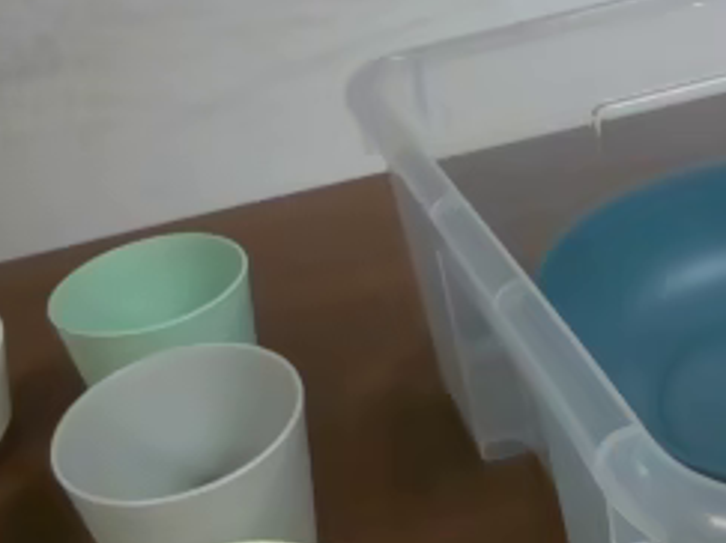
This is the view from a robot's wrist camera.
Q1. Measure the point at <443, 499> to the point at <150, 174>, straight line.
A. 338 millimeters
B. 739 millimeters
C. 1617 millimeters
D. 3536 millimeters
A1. A. 338 millimeters

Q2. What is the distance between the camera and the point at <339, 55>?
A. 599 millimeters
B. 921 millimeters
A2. A. 599 millimeters

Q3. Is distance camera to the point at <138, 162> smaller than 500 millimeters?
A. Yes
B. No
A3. B. No

